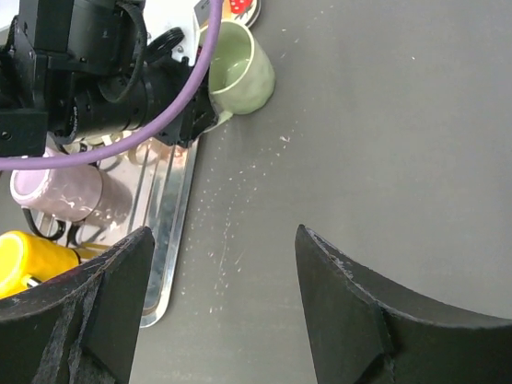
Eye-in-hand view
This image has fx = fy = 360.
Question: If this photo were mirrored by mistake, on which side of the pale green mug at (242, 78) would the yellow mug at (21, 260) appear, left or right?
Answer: right

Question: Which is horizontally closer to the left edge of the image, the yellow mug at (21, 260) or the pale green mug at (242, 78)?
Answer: the yellow mug

